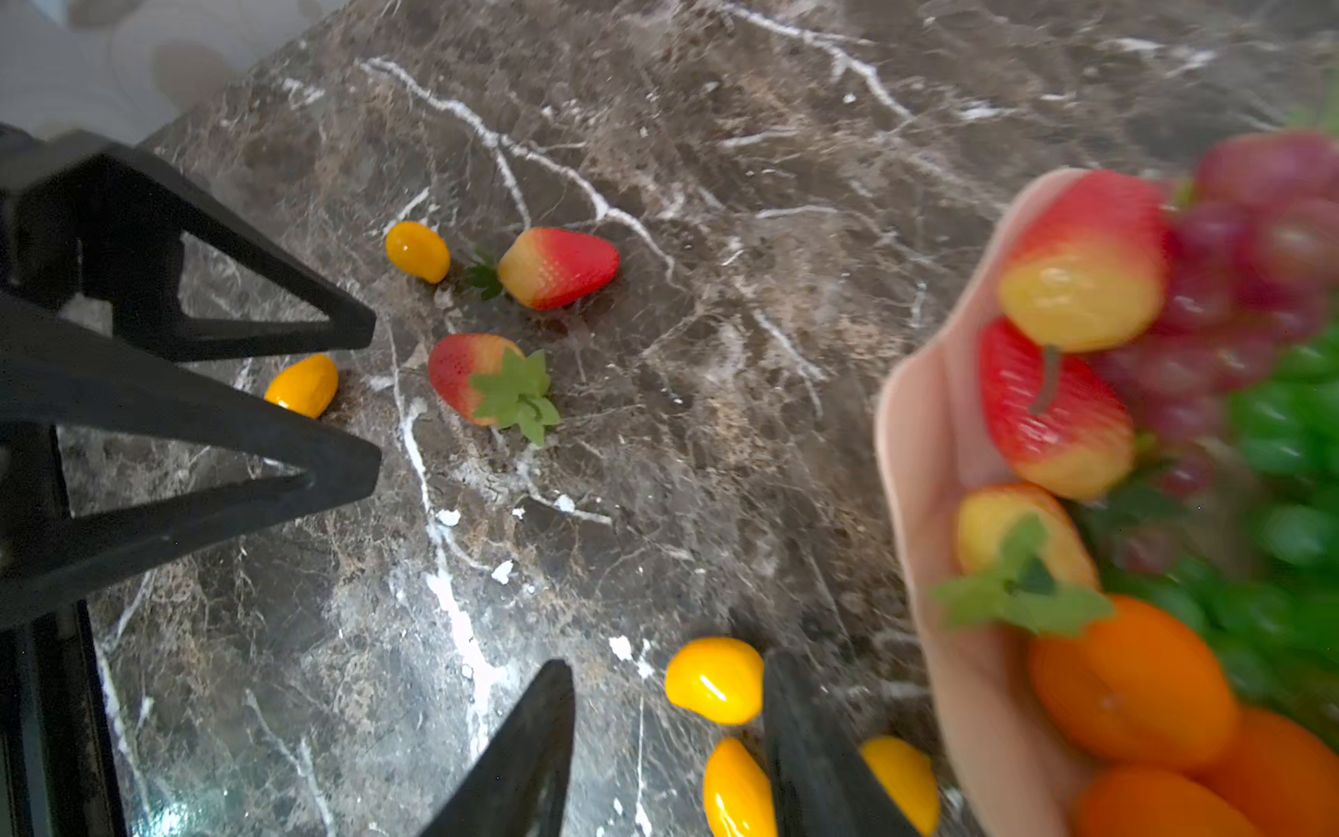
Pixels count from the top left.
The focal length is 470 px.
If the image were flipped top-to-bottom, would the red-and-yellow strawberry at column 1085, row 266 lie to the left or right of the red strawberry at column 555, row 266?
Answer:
right
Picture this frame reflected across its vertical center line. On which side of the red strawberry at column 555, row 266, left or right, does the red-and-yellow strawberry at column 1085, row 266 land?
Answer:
left
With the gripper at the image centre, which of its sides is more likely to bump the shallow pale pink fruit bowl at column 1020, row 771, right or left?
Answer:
right
